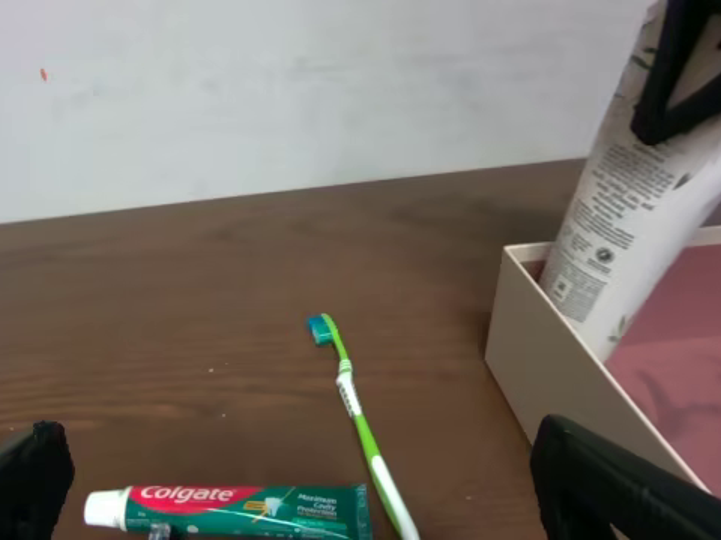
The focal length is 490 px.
Which edge of the image, left or right, should be trimmed inward to remove the green toothbrush @ (323, 329) while keeping the white tube @ (651, 189)? Answer: Left.
If a laser pointer held at the white tube @ (651, 189) put its dot on the green toothbrush @ (323, 329), in which direction across the image was it shining, right or left? Answer: Left.
If a waterline drawn on the image rose steadily from its bottom edge, which of the white tube @ (651, 189) or the toothpaste @ (287, 510) would it reach last? Answer: The white tube.
If the two objects were actually the same size, which would look bigger in the image, the white tube @ (651, 189) or the green toothbrush @ (323, 329)? Answer: The white tube.
